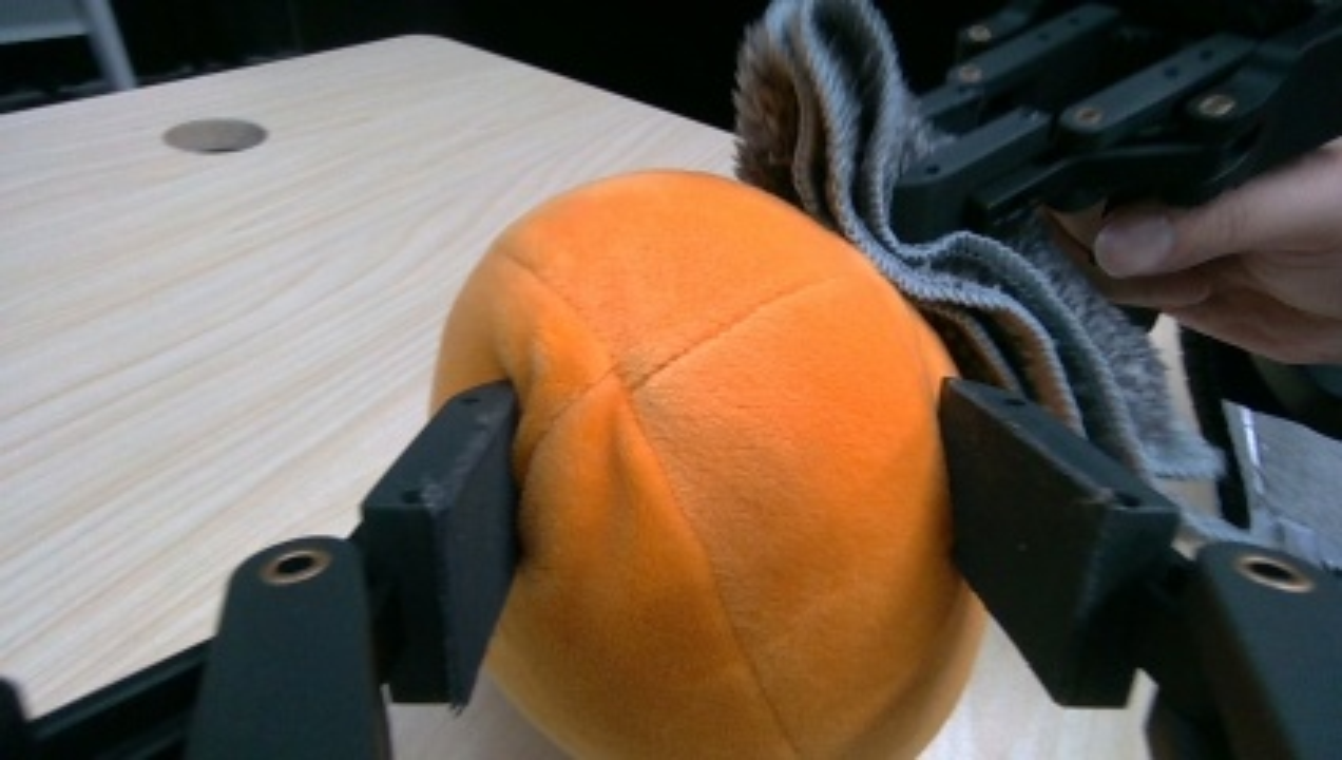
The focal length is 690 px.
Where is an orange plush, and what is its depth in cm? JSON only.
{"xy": [742, 622], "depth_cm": 8.0}
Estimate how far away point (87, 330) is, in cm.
25.0
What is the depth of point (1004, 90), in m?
0.152
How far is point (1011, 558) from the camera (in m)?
0.080
